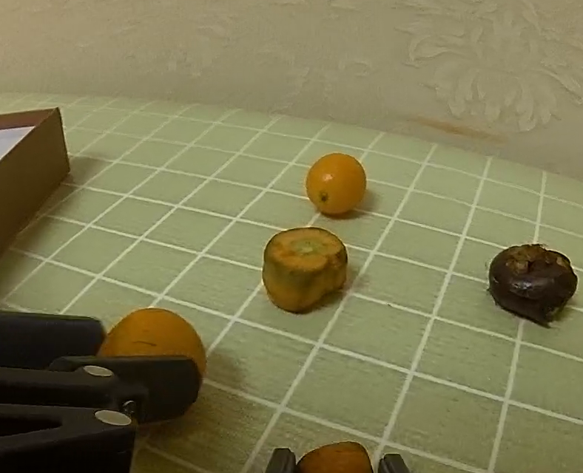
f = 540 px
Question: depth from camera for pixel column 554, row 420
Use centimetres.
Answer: 17.8 centimetres

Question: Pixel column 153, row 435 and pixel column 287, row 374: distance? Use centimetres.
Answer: 5.5 centimetres

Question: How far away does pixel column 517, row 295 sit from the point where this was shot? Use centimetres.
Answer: 22.0 centimetres

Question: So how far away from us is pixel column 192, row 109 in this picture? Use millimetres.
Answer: 420 millimetres

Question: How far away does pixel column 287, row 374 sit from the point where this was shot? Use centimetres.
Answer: 20.1 centimetres

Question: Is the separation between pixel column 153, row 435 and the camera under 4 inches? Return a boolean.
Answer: false

